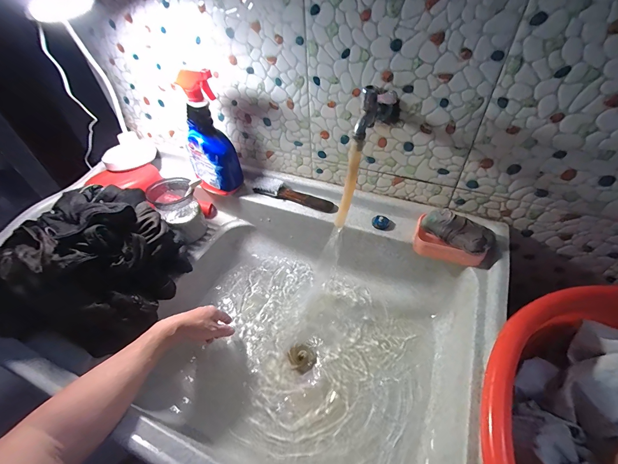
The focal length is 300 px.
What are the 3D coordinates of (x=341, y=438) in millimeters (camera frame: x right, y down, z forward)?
(57, 365, 531)

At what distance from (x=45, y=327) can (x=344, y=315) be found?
566 millimetres

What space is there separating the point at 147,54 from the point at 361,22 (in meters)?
0.47

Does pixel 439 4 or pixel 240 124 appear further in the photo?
pixel 240 124

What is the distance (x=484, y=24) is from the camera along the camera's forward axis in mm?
389

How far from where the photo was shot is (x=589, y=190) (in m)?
0.48

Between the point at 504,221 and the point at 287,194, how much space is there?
45.2 cm

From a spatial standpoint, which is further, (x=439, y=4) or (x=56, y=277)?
(x=56, y=277)

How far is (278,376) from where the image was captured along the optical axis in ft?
2.00

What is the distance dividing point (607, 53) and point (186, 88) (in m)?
0.63

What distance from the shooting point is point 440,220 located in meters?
0.56

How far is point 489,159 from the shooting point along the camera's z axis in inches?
20.09

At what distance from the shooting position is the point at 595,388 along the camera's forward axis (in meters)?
0.41

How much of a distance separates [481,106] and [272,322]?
568 millimetres

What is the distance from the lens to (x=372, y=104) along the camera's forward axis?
0.46 meters

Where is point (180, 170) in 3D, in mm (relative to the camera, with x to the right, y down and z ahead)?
(-368, -174, 855)

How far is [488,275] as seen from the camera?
52.3 centimetres

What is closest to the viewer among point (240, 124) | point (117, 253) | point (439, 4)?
point (439, 4)

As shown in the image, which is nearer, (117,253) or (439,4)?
(439,4)

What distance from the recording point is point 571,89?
40.1cm

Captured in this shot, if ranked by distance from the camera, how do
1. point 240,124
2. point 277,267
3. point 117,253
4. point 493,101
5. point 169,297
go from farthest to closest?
point 277,267, point 240,124, point 169,297, point 117,253, point 493,101

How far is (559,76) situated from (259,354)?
675 millimetres

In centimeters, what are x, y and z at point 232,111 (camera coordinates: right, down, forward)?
(-16.9, -26.6, 66.1)
